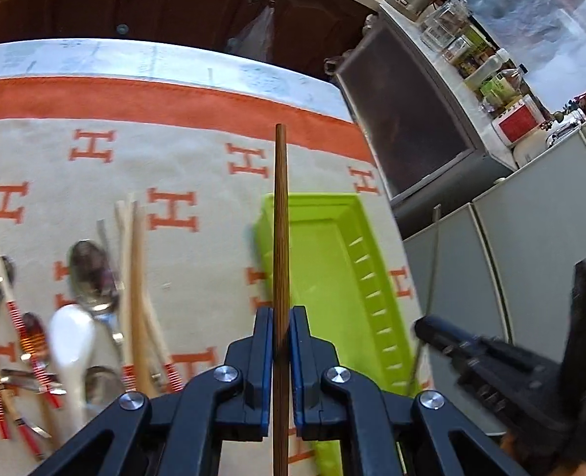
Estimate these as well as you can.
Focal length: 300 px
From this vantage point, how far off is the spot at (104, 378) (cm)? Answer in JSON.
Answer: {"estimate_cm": 17.9}
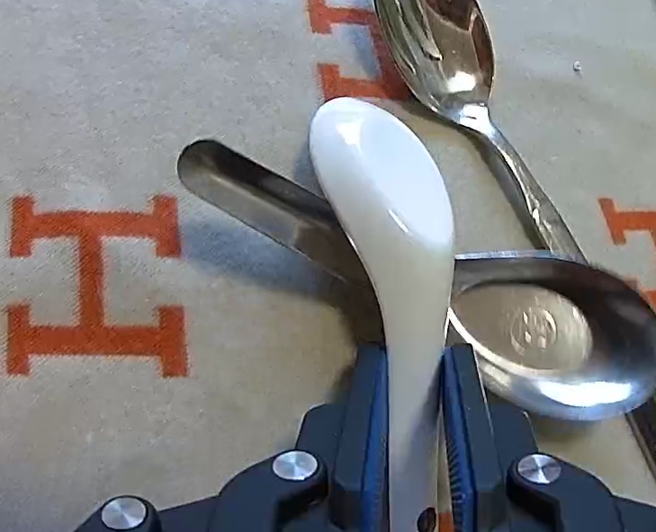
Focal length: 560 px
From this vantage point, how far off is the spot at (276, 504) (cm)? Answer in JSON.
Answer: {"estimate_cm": 7.5}
